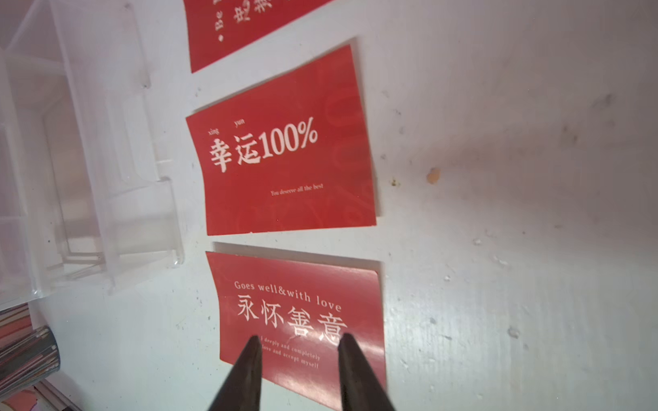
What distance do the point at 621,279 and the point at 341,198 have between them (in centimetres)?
12.0

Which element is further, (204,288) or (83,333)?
(83,333)

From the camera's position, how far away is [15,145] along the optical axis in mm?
232

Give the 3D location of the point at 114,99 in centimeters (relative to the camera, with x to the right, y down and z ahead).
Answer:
(-22.8, -10.5, 26.3)

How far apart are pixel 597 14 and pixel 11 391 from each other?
31.17 inches

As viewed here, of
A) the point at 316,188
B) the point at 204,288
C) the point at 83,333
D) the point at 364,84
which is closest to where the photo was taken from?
the point at 364,84

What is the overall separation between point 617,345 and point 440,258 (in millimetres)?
68

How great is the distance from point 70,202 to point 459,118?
48.1 centimetres

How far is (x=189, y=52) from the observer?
204 mm

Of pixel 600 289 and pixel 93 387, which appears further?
pixel 93 387

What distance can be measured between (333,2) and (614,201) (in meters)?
0.155

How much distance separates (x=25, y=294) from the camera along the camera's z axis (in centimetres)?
23.9

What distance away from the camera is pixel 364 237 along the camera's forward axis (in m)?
0.165

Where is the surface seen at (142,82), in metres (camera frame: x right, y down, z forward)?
(-0.178, -0.109, 0.238)

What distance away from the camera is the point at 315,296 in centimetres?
18.5

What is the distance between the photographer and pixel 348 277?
0.172 m

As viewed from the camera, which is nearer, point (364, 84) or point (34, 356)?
point (364, 84)

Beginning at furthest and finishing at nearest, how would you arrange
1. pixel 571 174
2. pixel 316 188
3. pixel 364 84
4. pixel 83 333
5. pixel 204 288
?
pixel 83 333 > pixel 204 288 > pixel 316 188 > pixel 364 84 > pixel 571 174

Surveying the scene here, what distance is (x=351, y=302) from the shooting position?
0.571 feet

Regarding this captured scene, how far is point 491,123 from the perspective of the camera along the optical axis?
0.130 metres

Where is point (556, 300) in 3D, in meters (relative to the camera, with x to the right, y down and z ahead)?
(0.098, 0.038, 0.130)

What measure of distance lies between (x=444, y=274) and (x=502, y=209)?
0.132 ft

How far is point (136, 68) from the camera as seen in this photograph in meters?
0.239
